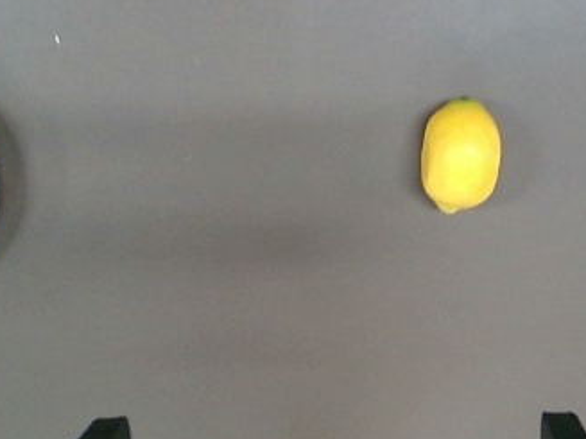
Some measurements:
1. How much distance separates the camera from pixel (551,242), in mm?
About 571 millimetres
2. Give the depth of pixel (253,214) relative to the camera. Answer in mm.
About 607 millimetres
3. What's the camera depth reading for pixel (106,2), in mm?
About 575 millimetres
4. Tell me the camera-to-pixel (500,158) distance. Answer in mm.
About 558 millimetres
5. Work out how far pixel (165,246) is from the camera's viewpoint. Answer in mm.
About 628 millimetres
